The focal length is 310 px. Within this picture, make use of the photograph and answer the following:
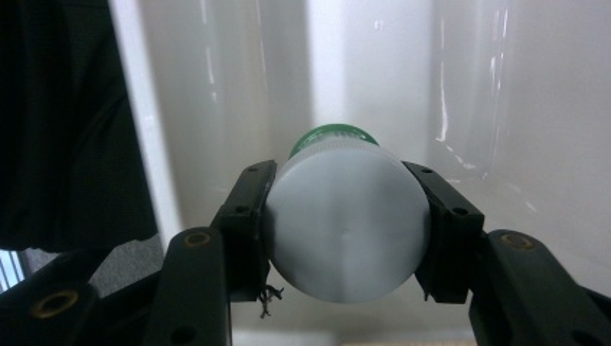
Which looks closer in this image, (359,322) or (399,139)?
(359,322)

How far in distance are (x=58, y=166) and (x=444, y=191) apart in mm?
296

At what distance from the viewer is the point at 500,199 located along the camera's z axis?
0.721 ft

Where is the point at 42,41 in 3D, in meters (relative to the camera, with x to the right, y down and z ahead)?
(-0.191, -0.096, 0.226)

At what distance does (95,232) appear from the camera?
29.2 cm

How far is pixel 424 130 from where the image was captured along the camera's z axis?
210 millimetres

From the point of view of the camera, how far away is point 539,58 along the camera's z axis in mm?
193

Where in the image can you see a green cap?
(332, 136)

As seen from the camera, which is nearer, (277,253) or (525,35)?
(277,253)

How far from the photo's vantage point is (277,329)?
13.8cm

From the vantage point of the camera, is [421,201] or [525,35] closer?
[421,201]

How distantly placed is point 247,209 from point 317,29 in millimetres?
153

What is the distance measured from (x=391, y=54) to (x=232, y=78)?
103mm

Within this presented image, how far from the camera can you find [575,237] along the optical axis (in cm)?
22.5

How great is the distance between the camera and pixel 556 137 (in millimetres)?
206

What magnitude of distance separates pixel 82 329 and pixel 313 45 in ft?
0.610

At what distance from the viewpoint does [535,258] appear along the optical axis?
0.066 m

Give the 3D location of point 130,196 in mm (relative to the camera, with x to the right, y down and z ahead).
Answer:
(-154, 21, 276)

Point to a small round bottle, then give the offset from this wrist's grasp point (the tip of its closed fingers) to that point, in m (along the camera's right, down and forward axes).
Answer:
[346, 231], offset (0.002, 0.009, -0.029)
